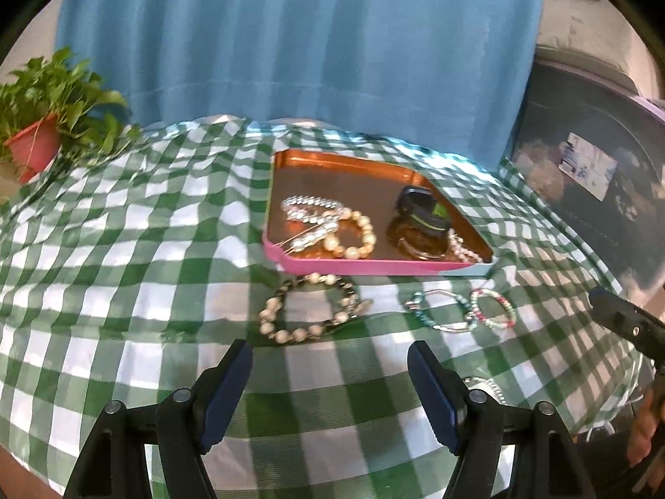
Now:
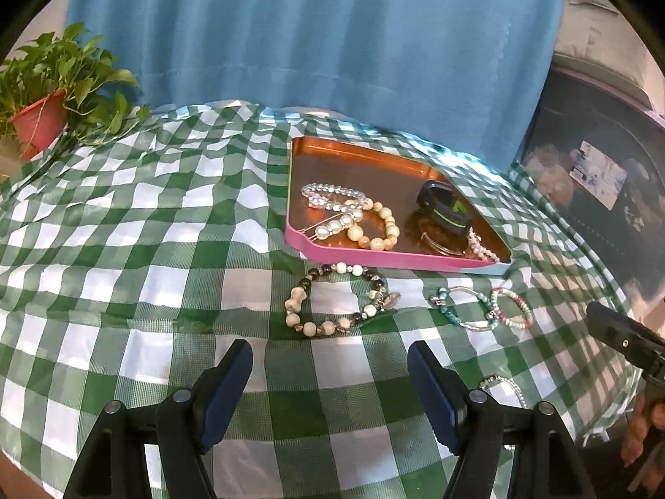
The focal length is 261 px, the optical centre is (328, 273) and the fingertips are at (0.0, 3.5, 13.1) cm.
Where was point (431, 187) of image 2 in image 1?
[409, 193]
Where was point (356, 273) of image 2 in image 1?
[329, 282]
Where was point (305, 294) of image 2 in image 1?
[280, 304]
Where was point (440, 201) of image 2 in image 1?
[419, 206]
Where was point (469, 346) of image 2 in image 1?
[444, 348]
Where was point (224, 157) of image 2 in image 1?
[209, 175]
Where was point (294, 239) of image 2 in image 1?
[272, 253]
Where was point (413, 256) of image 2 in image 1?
[388, 263]
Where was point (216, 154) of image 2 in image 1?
[202, 173]
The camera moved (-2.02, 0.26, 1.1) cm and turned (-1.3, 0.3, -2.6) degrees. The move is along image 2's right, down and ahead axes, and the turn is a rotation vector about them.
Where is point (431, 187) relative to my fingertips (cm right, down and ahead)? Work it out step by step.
Same point in image 1: (409, 193)
Lens distortion: too large to triangulate
Depth by eye ~ 26.9 cm
Right of the camera ~ 11.7 cm
Down from the camera ~ -9.8 cm
From the fingertips = (right, down, depth) - fingertips = (11.7, -9.8, 26.9) - (0.0, 3.5, 13.1) = (11.7, -13.3, 13.8) cm
Between the fingers? no
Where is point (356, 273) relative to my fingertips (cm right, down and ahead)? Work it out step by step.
Same point in image 1: (329, 282)
Lens distortion: small
With the camera's turn undone = (329, 282) rotated by (1.3, -0.3, 2.6) degrees = (327, 276)
Shift in x = 327 - 356 = -29 px
Pixels from centre = 327 - 328 = -1 px
Depth = (focal length * move right - pixels from centre * move ahead) / shift = (261 * (-2.02) - (-1) * 1.1) / (-29) = (-527.22 - (-1.1)) / (-29) = -526.12 / (-29) = 18.1 cm
Right of the camera = (x - centre x) * depth / focal length = (356 - 328) * 18.1 / 261 = 1.9 cm
Down from the camera = (y - centre y) * depth / focal length = (273 - 273) * 18.1 / 261 = 0.0 cm
From the fingertips = (right, down, depth) - fingertips = (1.9, 0.0, 18.1) - (0.0, 3.5, 13.1) = (1.9, -3.5, 5.0) cm
Between the fingers? no
